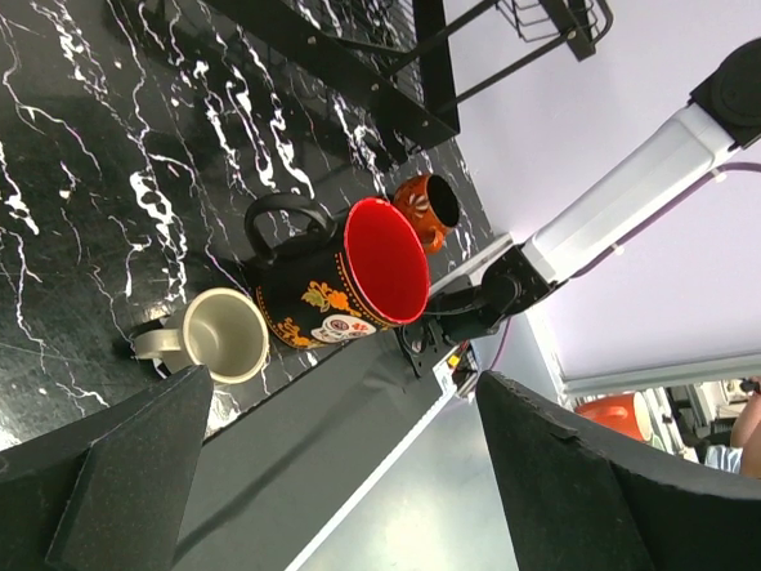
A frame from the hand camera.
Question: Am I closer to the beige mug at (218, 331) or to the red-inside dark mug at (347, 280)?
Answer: red-inside dark mug

